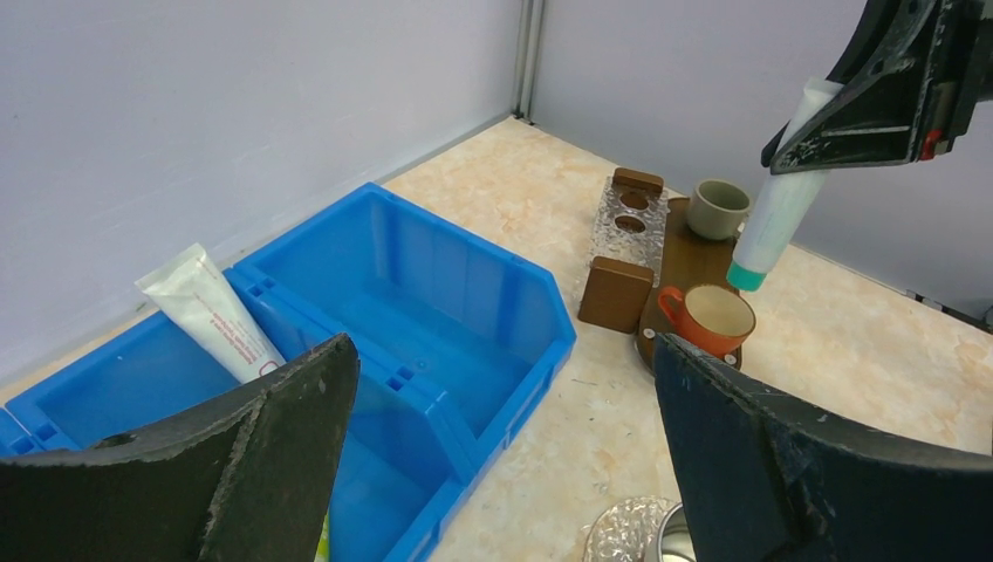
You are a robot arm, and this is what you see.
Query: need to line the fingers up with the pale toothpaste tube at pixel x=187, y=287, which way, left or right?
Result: Hmm, left.
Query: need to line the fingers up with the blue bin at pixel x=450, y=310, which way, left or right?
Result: Hmm, left.
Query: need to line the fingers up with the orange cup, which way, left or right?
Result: Hmm, right.
